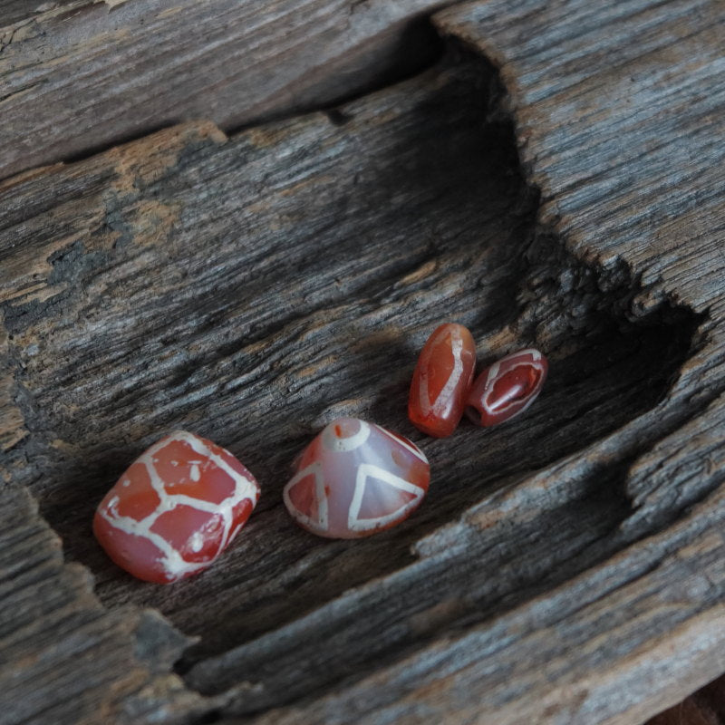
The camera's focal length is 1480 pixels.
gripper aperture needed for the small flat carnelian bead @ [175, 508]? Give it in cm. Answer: approximately 1.2 cm
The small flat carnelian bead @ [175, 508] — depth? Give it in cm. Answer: approximately 13.9 cm
